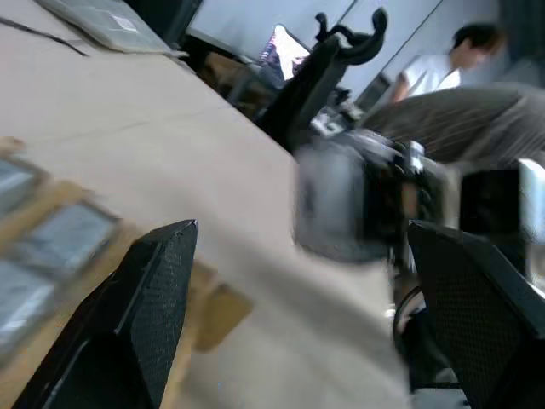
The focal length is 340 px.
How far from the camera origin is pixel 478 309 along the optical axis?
2.66 inches

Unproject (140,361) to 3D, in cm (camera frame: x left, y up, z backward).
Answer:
(2.4, -2.9, -6.0)

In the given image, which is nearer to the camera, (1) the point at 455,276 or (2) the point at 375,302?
(1) the point at 455,276

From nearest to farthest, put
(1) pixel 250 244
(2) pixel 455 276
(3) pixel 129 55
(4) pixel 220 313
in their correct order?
1. (2) pixel 455 276
2. (4) pixel 220 313
3. (1) pixel 250 244
4. (3) pixel 129 55

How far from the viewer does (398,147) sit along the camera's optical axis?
0.585ft

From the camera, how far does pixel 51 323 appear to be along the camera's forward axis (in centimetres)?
13.4

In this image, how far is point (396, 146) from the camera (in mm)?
179

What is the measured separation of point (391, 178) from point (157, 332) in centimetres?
13.7

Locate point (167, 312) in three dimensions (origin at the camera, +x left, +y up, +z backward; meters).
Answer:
(0.023, -0.024, -0.074)

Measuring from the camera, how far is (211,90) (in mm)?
691

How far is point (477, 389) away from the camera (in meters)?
0.067

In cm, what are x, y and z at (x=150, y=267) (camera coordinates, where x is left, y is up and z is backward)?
(2.5, -1.3, -6.8)

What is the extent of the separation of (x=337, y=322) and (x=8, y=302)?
0.914 ft

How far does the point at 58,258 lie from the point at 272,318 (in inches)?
6.93

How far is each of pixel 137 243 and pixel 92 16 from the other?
1.689ft

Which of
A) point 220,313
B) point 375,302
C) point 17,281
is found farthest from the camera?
point 375,302

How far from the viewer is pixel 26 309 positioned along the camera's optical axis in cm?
12.0

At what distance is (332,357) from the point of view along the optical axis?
0.288 meters

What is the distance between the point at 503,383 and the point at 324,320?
272mm

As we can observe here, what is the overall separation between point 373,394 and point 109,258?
245 millimetres

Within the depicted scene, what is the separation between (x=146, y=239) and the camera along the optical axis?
7.9 cm

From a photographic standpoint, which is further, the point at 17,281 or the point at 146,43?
the point at 146,43

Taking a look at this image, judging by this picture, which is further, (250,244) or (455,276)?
(250,244)
